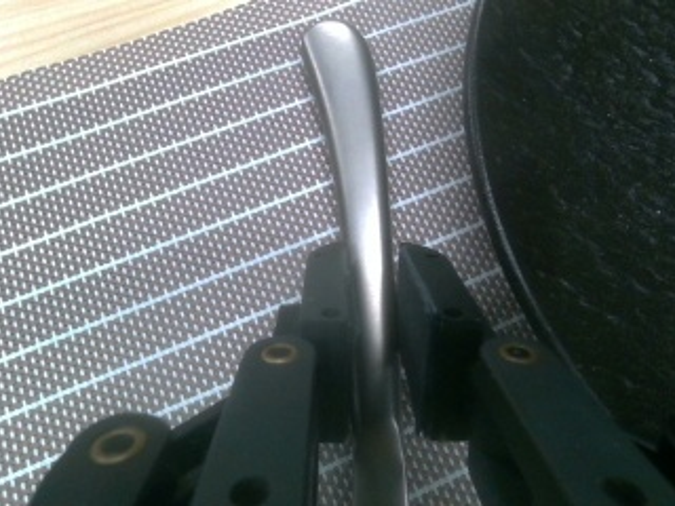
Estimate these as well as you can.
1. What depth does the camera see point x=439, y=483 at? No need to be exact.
9 cm, roughly.
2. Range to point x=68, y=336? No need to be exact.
Approximately 11 cm.
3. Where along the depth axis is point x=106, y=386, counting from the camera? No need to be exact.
The camera is 10 cm from point x=106, y=386.
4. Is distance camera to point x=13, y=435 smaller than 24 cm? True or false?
true
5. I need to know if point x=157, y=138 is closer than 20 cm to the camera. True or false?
true
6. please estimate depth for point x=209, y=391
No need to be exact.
Around 10 cm.
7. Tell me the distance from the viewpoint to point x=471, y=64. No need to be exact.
It's about 10 cm away.
